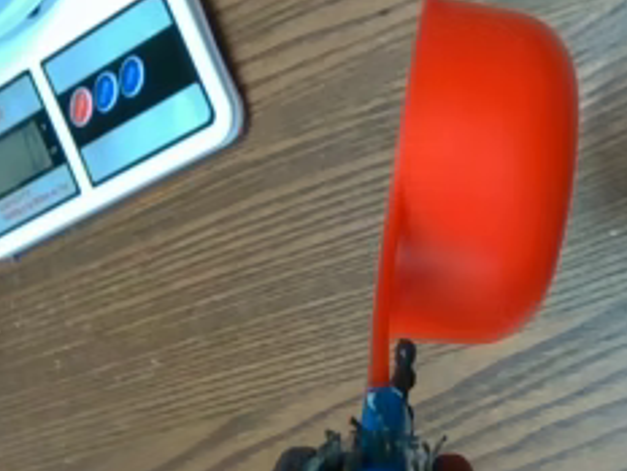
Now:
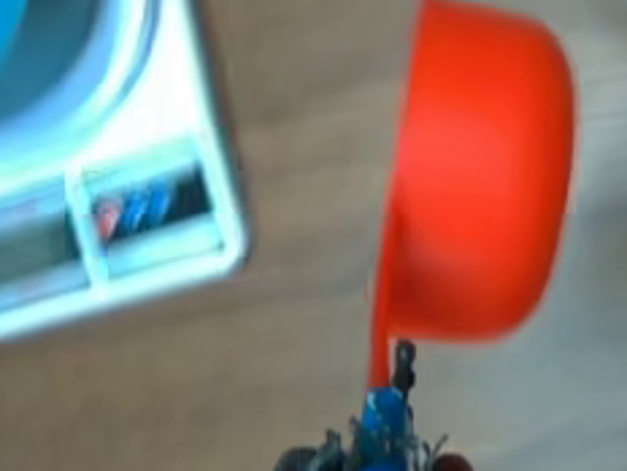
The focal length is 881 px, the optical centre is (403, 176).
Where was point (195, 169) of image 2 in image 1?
[170, 35]
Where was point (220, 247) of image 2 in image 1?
[211, 123]
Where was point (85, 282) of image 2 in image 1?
[73, 190]
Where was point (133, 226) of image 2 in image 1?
[111, 113]
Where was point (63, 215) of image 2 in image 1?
[38, 116]
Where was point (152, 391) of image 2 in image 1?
[164, 303]
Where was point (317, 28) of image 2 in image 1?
out of view
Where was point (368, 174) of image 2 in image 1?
[370, 4]
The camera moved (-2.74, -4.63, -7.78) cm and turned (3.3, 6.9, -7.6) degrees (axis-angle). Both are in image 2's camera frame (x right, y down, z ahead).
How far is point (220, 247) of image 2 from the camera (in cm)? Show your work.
In image 1: (211, 123)
Lens distortion: small
Corrected for the turn = (211, 123) rotated by (-3.3, -6.9, 7.6) degrees = (103, 140)
Disparity in x = 103 − 220 = -117 px
Pixels from centre = 103 − 403 = -300 px
Depth = (focal length × move right − pixels from centre × move ahead) / disparity = (881 × (-2.74) − (-300) × (-7.78)) / (-117) = (-2413.94 − 2334) / (-117) = -4747.94 / (-117) = 40.6 cm
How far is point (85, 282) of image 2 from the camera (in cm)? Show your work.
In image 1: (73, 190)
Lens distortion: small
Corrected for the turn = (73, 190) rotated by (-3.3, -6.9, 7.6) degrees = (-57, 189)
Disparity in x = -57 − 85 = -142 px
Pixels from centre = -57 − 403 = -460 px
Depth = (focal length × move right − pixels from centre × move ahead) / disparity = (881 × (-2.74) − (-460) × (-7.78)) / (-142) = (-2413.94 − 3578.8) / (-142) = -5992.74 / (-142) = 42.2 cm
